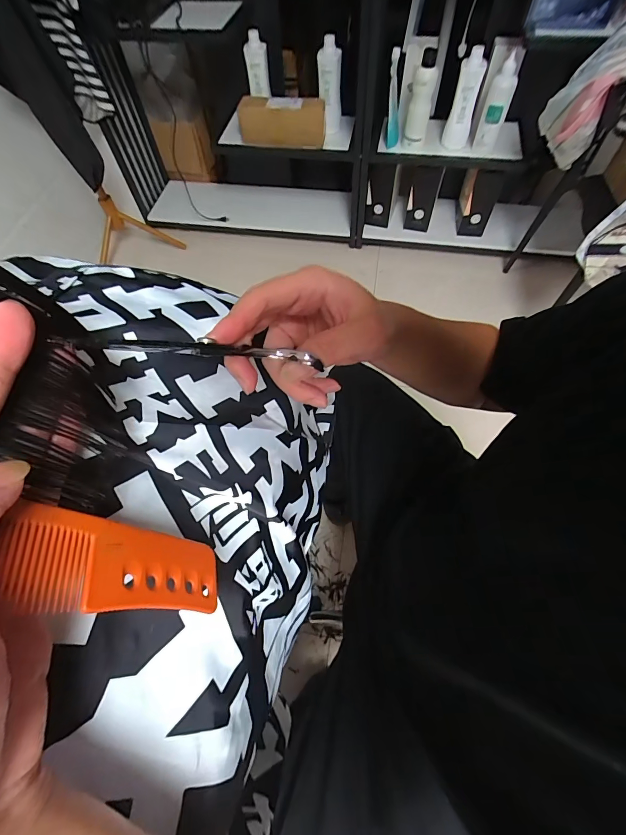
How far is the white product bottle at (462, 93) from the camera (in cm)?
112.9
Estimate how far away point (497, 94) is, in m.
1.09
